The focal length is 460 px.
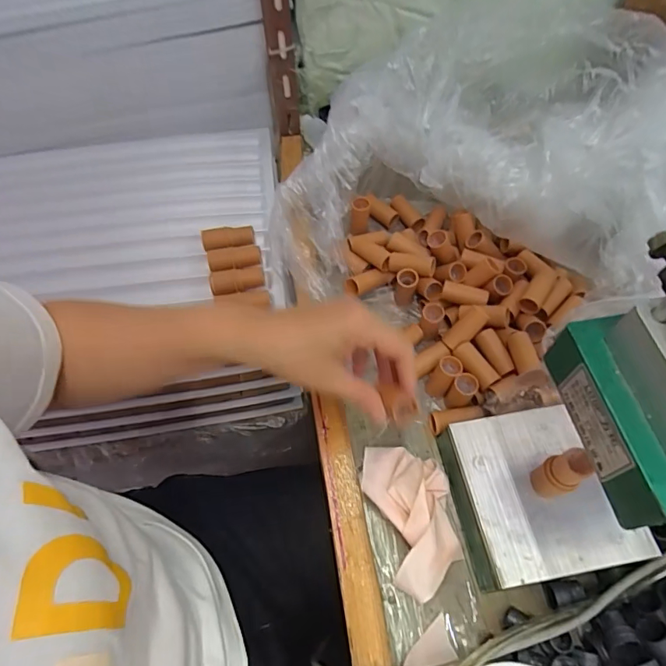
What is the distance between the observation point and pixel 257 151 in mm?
600

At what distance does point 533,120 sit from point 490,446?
12.71 inches

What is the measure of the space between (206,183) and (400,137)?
25.5 cm

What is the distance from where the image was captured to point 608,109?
430mm

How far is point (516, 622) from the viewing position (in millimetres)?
334

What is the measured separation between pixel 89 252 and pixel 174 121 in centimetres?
27.3

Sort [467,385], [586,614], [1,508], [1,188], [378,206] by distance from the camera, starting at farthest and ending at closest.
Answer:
1. [1,188]
2. [378,206]
3. [467,385]
4. [586,614]
5. [1,508]

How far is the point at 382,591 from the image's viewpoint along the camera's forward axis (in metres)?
0.36

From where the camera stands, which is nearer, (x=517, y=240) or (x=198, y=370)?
(x=198, y=370)

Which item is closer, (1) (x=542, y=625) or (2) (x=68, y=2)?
(1) (x=542, y=625)

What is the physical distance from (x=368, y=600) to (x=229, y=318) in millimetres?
233

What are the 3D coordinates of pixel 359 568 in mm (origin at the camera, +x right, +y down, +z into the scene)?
(20, 180, 352)

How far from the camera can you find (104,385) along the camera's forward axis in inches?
14.45

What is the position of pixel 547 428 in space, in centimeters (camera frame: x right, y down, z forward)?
(17.6, 7.8, 37.7)

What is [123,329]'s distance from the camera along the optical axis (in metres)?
0.35

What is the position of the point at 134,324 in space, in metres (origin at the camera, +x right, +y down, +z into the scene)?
(-0.153, -0.007, 0.352)

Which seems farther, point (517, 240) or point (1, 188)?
point (1, 188)

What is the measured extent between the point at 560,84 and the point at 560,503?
405 mm

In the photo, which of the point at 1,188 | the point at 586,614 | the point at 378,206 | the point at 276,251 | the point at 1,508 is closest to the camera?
the point at 1,508

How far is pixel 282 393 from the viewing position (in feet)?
2.04

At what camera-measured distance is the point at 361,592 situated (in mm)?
344

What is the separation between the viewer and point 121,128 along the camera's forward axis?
25.85 inches

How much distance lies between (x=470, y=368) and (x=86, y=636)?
335mm
